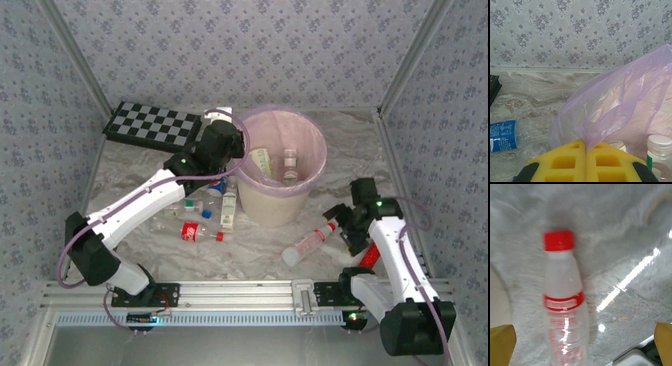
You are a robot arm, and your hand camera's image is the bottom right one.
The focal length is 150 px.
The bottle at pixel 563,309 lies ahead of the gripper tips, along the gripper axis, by 1.9 in.
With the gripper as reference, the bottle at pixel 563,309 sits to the left.
